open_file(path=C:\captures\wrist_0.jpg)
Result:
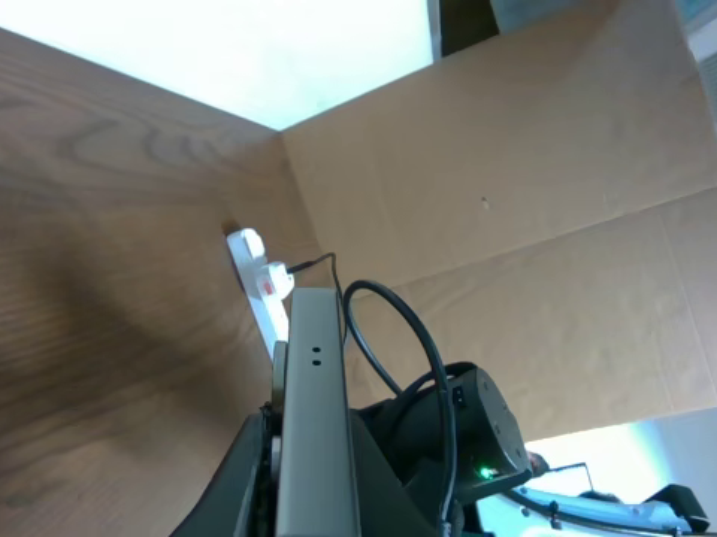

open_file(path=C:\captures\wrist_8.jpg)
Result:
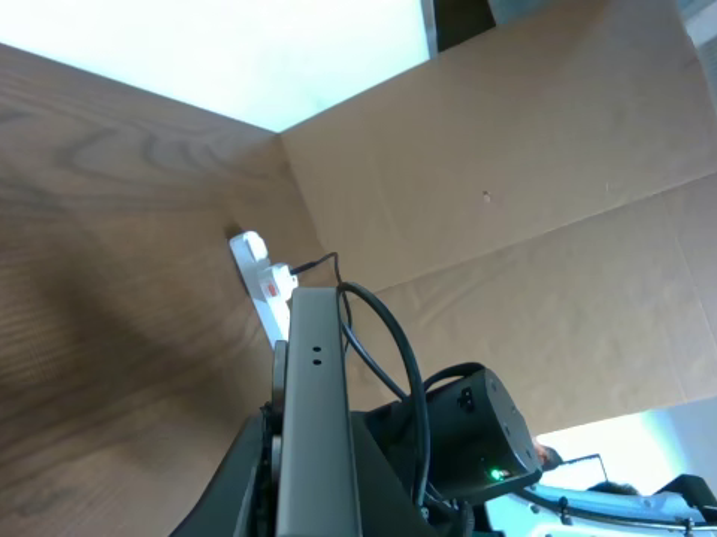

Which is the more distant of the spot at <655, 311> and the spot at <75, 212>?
the spot at <655, 311>
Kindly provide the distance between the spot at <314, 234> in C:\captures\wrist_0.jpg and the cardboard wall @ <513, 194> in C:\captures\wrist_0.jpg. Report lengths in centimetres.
about 41.9cm
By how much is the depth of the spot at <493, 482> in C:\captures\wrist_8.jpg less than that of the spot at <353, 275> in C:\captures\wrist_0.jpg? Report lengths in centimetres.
82.9cm
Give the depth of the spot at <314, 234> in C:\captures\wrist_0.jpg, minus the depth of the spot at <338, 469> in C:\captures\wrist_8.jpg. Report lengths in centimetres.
99.9cm
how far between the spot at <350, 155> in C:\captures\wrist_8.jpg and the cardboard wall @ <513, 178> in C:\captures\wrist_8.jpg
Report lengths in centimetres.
about 33.4cm
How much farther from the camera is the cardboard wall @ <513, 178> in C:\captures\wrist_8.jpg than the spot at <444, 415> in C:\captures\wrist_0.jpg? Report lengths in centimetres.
73.6cm
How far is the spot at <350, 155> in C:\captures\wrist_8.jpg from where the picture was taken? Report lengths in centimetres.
about 104.2cm
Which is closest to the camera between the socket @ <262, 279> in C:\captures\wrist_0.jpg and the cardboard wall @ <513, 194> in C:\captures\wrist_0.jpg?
the socket
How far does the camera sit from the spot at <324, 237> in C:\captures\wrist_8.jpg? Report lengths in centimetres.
about 107.2cm
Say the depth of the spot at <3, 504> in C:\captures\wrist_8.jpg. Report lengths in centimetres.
about 26.8cm
